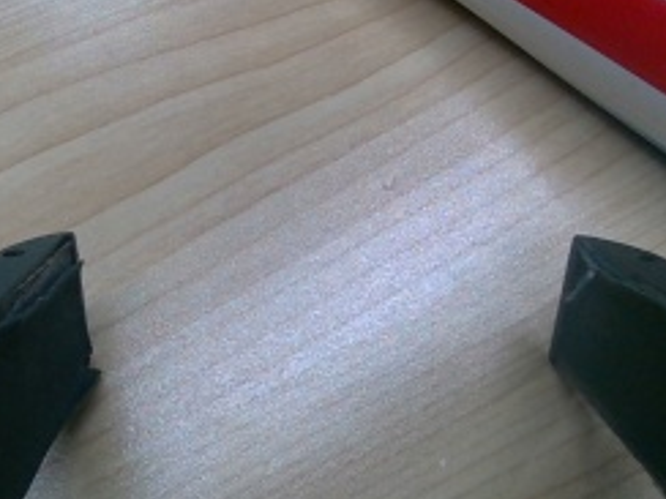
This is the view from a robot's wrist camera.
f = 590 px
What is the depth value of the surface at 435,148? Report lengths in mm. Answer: About 126 mm.
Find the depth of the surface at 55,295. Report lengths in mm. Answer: About 79 mm.
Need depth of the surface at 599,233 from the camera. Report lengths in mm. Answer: About 121 mm.
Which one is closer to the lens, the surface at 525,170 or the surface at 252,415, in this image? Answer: The surface at 252,415.
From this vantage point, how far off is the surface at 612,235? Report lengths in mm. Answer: About 121 mm.
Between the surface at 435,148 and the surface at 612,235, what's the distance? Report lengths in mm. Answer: About 39 mm.
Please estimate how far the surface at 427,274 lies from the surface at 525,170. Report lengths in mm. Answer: About 33 mm.
